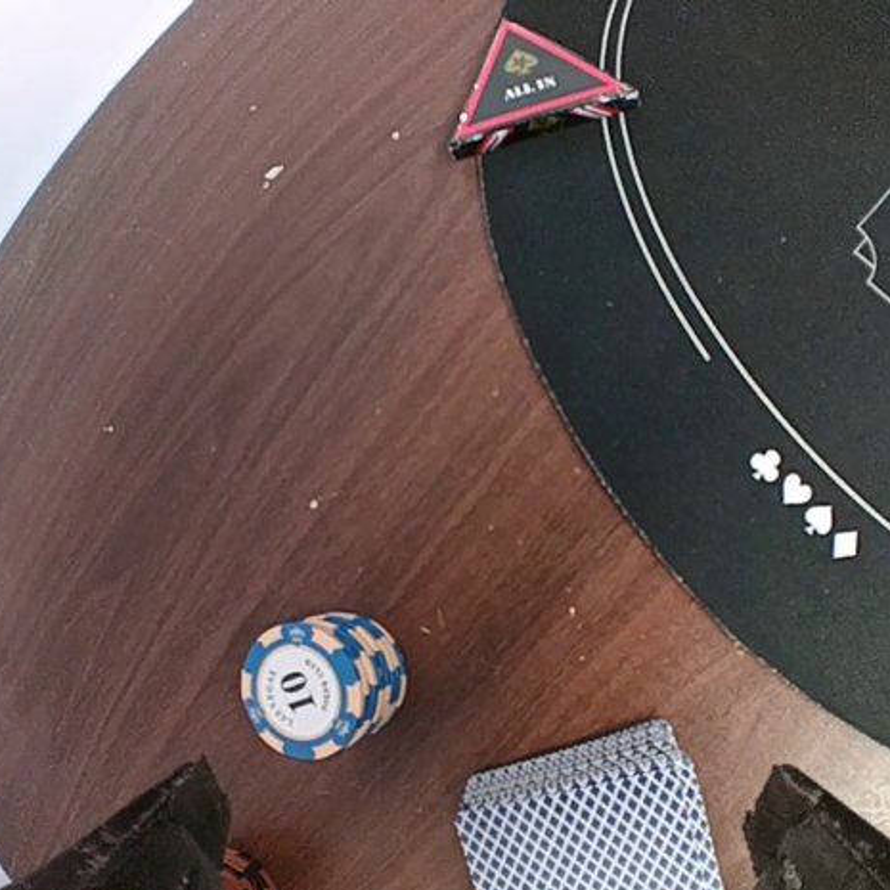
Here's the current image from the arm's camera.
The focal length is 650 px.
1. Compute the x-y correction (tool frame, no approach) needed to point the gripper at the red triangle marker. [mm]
right 17 millimeters, then up 130 millimeters
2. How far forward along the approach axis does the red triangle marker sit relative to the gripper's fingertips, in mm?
174 millimeters
